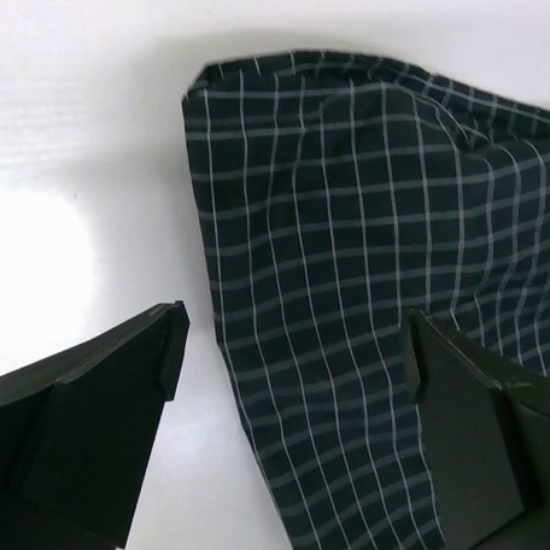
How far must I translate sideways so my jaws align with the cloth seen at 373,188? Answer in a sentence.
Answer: The sideways correction needed to align the end effector with the cloth seen at 373,188 is 3.7 cm to the right.
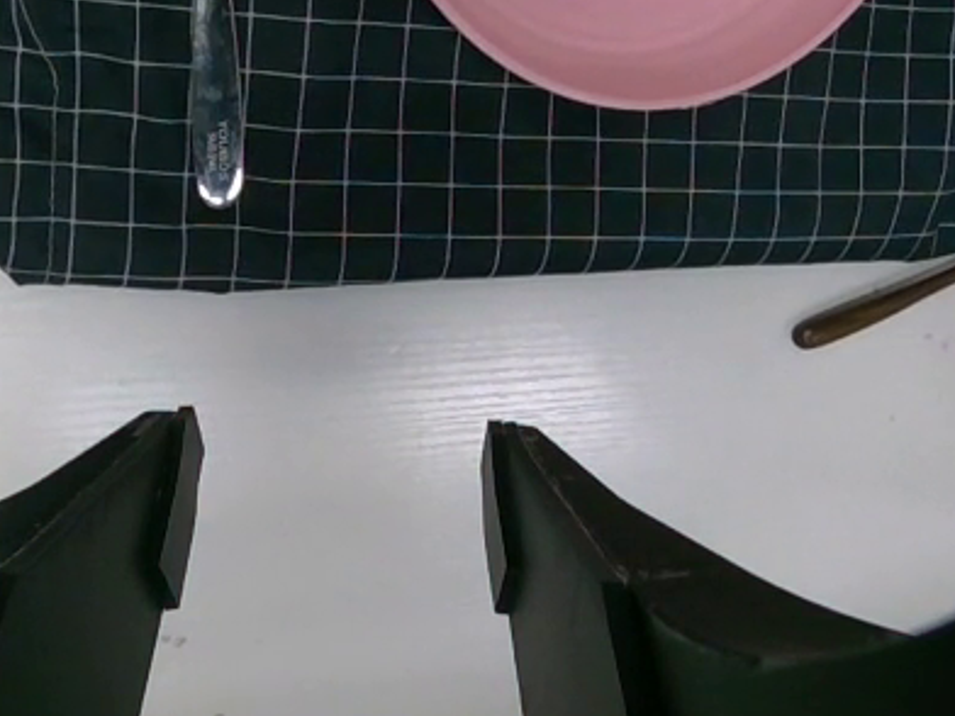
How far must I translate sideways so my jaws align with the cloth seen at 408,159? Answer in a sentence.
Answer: The sideways correction needed to align the end effector with the cloth seen at 408,159 is 1.6 cm to the right.
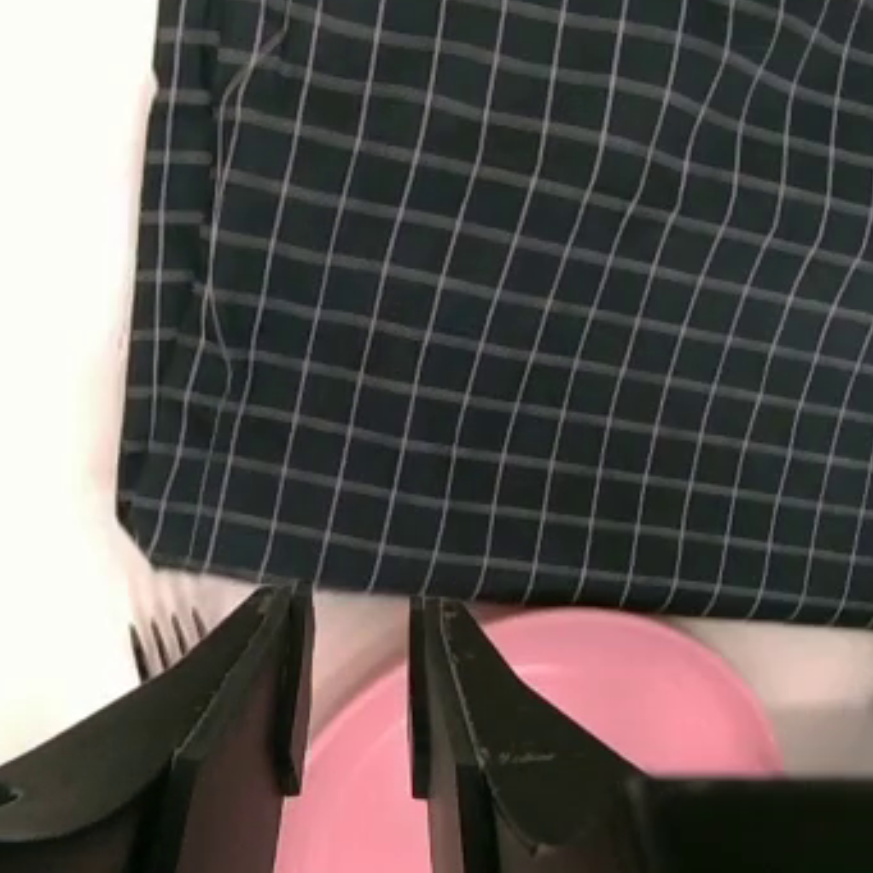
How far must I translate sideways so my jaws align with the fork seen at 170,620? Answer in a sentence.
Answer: The sideways correction needed to align the end effector with the fork seen at 170,620 is 6.5 cm to the left.
